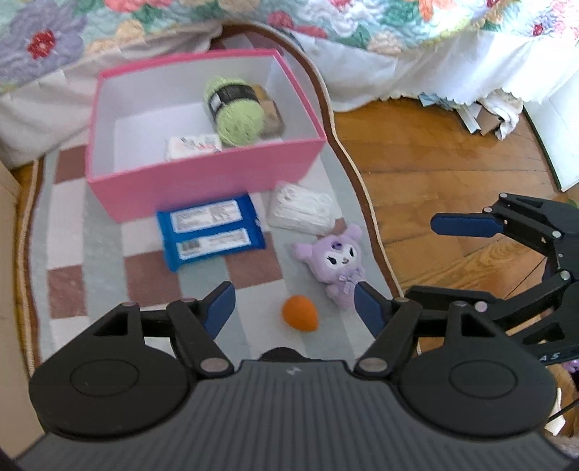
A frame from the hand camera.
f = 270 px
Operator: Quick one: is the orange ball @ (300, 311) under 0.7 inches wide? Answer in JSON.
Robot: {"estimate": false}
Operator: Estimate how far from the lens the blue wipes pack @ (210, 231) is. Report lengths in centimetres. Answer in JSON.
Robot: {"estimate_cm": 32.8}
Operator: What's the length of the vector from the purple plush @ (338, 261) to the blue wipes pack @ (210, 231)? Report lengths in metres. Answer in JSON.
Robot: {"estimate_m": 0.166}
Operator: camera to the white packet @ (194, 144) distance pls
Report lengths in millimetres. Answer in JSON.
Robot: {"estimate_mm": 361}
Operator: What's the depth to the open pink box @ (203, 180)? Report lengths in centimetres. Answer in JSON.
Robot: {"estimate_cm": 30.1}
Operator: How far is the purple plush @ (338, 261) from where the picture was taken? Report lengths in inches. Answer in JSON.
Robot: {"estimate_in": 13.3}
